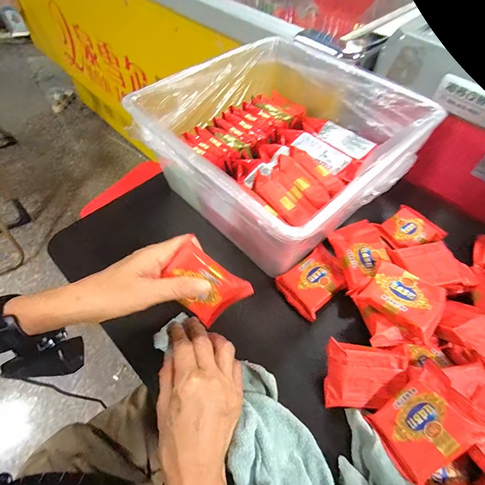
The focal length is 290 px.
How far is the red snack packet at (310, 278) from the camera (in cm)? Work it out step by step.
Endpoints: (289, 303), (335, 257)
Actual size: about 8.4 cm
Size in the image = sqrt((335 - 289)^2 + (303 - 257)^2) = 65 px
Distance = focal length * actual size / size in the image = 290 * 8.4 / 65 = 37.5 cm
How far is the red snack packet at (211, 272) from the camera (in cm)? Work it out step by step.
Endpoints: (189, 235), (253, 294)
Actual size: about 8.9 cm
Size in the image = sqrt((253 - 189)^2 + (294 - 235)^2) = 87 px
Distance = focal length * actual size / size in the image = 290 * 8.9 / 87 = 29.7 cm
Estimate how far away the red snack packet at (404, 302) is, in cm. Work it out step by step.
Endpoints: (351, 295), (431, 336)
Actual size: about 9.9 cm
Size in the image = sqrt((431 - 351)^2 + (336 - 295)^2) = 90 px
Distance = focal length * actual size / size in the image = 290 * 9.9 / 90 = 31.9 cm
